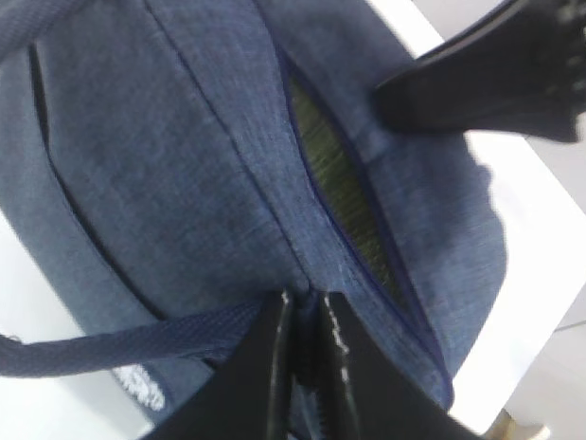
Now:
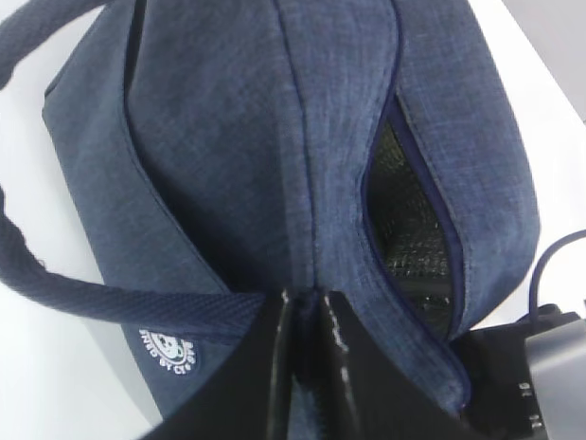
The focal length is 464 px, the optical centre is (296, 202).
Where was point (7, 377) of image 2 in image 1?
[7, 382]
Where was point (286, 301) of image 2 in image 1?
on the gripper
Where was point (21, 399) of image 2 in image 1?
[19, 400]
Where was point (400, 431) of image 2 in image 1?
on the gripper
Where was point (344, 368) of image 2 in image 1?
on the gripper
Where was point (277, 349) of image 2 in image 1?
on the gripper
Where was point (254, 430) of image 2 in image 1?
on the gripper
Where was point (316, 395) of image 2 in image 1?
on the gripper
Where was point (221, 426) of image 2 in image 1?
on the gripper
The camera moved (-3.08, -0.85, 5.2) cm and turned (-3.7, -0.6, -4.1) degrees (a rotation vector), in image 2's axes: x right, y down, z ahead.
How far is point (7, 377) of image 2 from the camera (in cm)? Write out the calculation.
In image 1: (7, 382)
Lens distortion: small
Without the rotation = (7, 382) rotated by (3.7, 0.6, 4.1) degrees = (9, 327)
Shift in y = 327 - 377 = -50 px
Pixels from centre = 327 - 202 = 125 px
Depth = (focal length * move down - pixels from centre * move ahead) / shift = (464 * (-0.85) - 125 * 5.2) / (-50) = (-394.4 - 650) / (-50) = -1044.4 / (-50) = 20.9 cm
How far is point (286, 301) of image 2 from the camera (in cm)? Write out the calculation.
In image 1: it moves with the camera, so can't triangulate
Depth ~ 10.7 cm
